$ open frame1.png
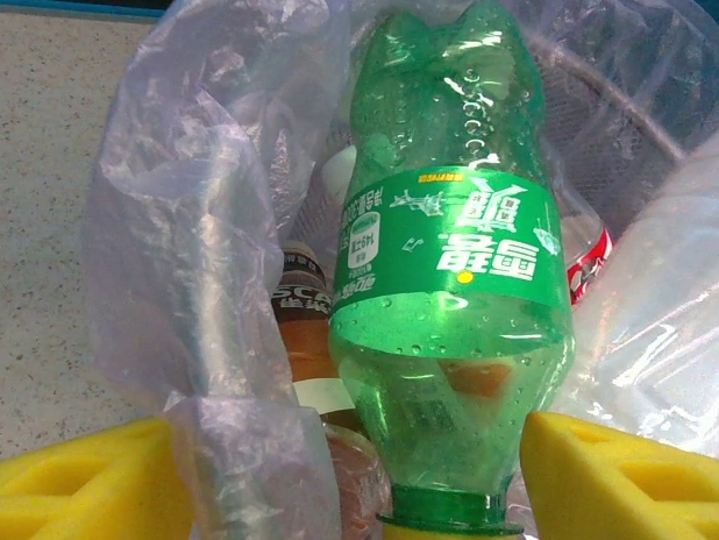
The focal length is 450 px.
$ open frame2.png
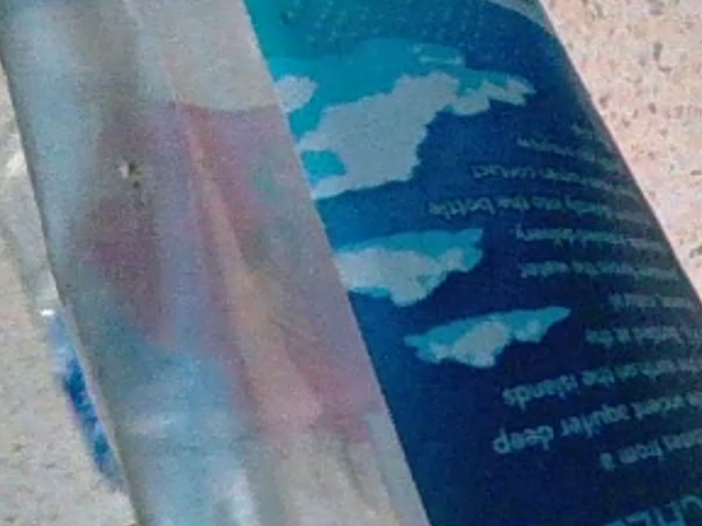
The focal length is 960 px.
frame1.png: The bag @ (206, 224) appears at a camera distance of 8.5 centimetres.
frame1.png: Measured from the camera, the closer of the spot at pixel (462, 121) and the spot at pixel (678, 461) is the spot at pixel (678, 461).
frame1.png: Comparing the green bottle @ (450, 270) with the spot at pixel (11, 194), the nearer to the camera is the green bottle @ (450, 270).
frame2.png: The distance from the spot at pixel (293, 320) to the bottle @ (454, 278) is 1.3 centimetres.
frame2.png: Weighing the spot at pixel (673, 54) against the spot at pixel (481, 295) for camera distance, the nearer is the spot at pixel (481, 295).
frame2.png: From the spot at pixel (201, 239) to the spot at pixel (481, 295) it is 2.5 centimetres.
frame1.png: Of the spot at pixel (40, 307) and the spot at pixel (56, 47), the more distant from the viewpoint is the spot at pixel (56, 47).
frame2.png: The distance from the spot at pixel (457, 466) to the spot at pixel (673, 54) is 18.3 centimetres.
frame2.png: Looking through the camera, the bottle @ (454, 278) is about 7.3 centimetres away.
